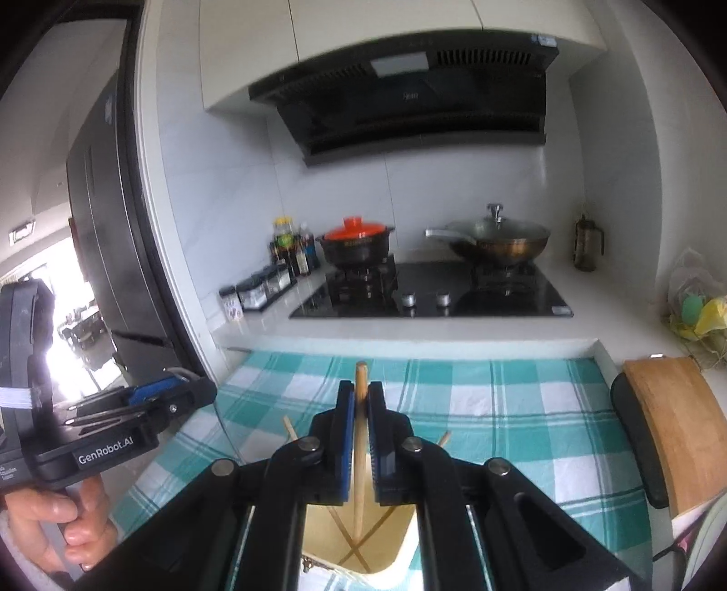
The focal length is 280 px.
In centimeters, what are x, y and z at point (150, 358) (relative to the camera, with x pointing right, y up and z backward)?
(-90.6, -18.8, -95.5)

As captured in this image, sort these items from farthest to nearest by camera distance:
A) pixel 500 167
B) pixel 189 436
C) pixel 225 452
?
pixel 500 167, pixel 189 436, pixel 225 452

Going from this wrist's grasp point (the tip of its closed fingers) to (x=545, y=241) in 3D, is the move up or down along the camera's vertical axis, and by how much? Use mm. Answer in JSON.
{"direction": "up", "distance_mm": 228}

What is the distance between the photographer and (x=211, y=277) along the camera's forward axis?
78.7 cm

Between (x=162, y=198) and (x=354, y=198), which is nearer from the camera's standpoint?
(x=162, y=198)

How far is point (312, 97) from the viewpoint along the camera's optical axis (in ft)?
2.30

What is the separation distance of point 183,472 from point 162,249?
22.11 inches

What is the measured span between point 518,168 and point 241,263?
1061 millimetres

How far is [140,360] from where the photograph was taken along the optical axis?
40.54 inches

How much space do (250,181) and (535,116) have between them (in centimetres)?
104.5

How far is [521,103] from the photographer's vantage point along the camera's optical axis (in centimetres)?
56.7

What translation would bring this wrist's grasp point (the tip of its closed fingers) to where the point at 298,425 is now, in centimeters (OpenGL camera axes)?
(-11.3, -17.0, -35.5)

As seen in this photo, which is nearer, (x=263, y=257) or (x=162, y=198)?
(x=162, y=198)

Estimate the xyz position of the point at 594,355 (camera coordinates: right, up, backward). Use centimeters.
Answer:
(50.8, -8.8, -43.9)

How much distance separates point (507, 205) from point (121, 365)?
2262 mm

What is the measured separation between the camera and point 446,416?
442mm

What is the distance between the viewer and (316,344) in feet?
2.16

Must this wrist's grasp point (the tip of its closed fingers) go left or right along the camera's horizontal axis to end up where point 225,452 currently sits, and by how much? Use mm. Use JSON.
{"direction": "left", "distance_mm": 251}

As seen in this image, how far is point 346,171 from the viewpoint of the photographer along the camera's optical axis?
39.24 inches

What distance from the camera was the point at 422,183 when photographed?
93.6 centimetres

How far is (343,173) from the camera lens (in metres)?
1.00

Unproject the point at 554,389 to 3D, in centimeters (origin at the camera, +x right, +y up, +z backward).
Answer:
(37.1, -14.2, -42.0)

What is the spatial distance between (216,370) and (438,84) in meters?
1.13

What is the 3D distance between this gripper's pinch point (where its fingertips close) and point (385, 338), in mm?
475

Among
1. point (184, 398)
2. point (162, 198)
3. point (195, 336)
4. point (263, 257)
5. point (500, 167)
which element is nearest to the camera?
point (184, 398)

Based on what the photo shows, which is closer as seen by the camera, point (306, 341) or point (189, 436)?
point (189, 436)

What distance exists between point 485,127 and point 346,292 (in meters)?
0.73
